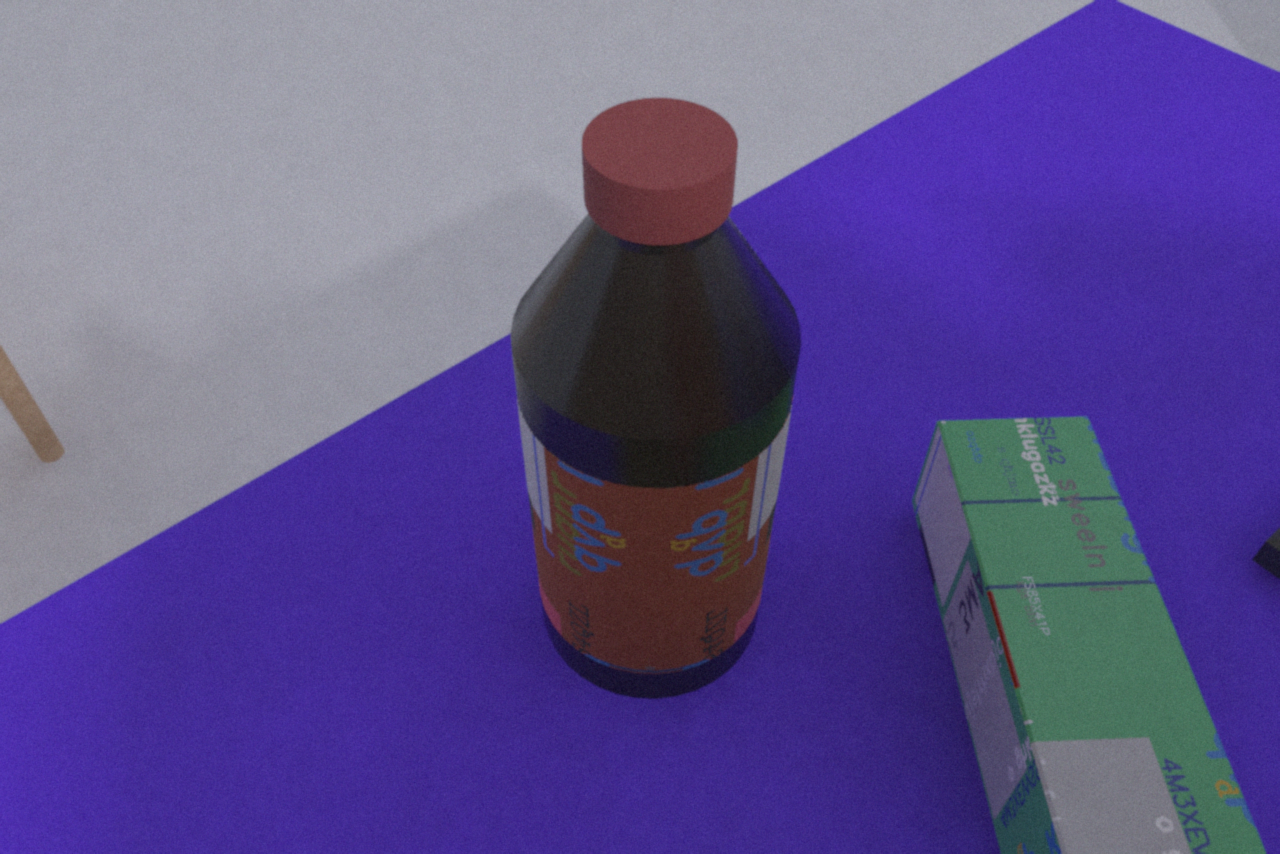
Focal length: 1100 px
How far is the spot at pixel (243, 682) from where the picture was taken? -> 31.7 centimeters.
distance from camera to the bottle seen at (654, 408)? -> 22.6 centimeters.
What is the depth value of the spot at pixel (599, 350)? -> 22.5 centimeters.
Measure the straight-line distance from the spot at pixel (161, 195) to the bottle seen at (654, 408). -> 158.7 centimeters.
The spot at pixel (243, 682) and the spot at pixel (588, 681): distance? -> 9.9 centimeters.
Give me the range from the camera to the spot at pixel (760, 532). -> 27.6 centimeters.
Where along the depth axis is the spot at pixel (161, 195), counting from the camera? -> 161.1 centimeters.
